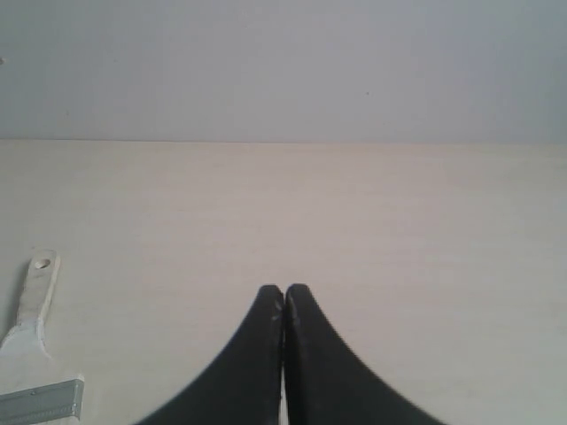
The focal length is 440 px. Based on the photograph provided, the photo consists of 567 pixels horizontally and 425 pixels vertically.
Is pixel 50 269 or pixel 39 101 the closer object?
pixel 50 269

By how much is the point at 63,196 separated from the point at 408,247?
42.1cm

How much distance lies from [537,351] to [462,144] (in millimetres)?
385

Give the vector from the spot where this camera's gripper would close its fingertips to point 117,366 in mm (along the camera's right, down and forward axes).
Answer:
(-125, 98, 215)

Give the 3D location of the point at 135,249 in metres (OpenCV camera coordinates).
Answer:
(-0.153, 0.056, 0.459)

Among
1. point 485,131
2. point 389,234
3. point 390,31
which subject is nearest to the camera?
point 389,234

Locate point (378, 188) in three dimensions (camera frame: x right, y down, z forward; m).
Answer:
(0.125, -0.010, 0.566)

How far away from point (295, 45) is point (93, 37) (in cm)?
28.3

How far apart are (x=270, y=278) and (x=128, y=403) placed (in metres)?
0.161

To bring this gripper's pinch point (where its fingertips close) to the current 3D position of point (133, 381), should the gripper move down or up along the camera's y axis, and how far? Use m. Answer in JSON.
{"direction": "down", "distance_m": 0.104}

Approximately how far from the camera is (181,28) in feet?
1.958

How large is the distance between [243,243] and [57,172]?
31.4 centimetres

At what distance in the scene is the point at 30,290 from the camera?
40.4cm

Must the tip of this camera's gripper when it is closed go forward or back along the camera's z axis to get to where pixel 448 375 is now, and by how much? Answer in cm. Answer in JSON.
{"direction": "forward", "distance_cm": 20.8}

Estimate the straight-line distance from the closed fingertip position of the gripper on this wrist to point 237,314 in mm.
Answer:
272

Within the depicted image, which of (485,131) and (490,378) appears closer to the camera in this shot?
(490,378)

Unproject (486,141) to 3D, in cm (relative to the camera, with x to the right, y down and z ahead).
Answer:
(30.6, -8.2, 65.8)

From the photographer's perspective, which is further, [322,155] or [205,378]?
[322,155]

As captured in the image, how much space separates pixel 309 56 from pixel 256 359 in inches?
22.30

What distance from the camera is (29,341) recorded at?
35.4cm

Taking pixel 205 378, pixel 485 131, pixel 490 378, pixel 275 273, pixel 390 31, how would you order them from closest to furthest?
pixel 205 378
pixel 490 378
pixel 275 273
pixel 390 31
pixel 485 131

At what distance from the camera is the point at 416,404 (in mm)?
309

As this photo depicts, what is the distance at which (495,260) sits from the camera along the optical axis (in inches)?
17.38

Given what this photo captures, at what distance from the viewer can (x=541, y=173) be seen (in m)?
0.592

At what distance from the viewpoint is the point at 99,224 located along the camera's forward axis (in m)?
0.498

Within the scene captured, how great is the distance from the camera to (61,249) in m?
0.458

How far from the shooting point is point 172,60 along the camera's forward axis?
0.625 m
